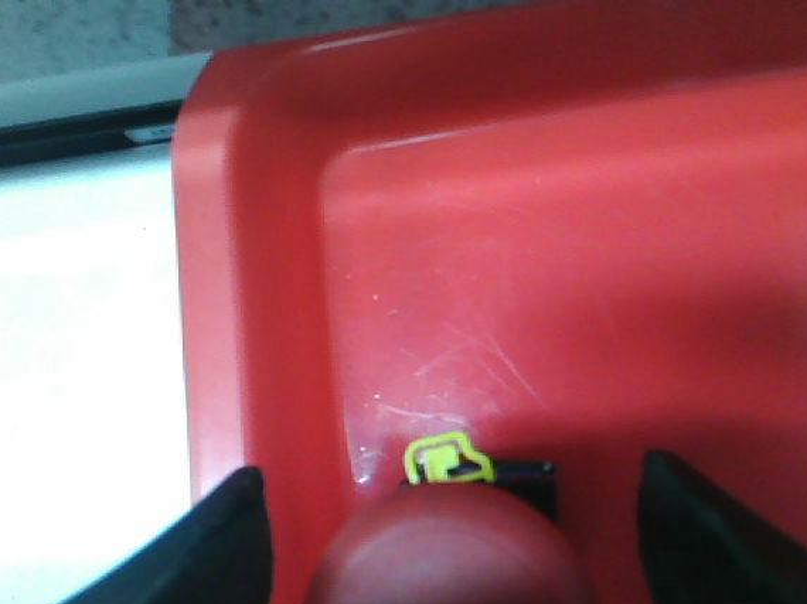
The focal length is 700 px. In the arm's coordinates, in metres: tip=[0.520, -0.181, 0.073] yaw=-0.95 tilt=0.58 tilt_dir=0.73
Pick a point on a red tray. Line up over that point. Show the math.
Red tray: pixel (582, 234)
Going straight down, the gripper lands at: (465, 514)
Offset right in the image: about 0.028 m
Offset up in the image: about 0.063 m
Image right, in the arm's axes = (cos(yaw), sin(yaw)) = (cos(-0.95), sin(-0.95)) = (0.582, -0.813)
Image up, in the arm's axes = (-sin(yaw), cos(yaw)) = (0.813, 0.582)
Move = offset right * image right + offset up * image up = 0.028 * (0.582, -0.813) + 0.063 * (0.813, 0.582) = (0.068, 0.014) m
New position = tip + move = (0.520, -0.181) + (0.068, 0.014) = (0.588, -0.167) m
Distance to move = sqrt(0.068^2 + 0.014^2) = 0.069 m
Lined up before the move (within 0.02 m)? 0.069 >= 0.02, so no
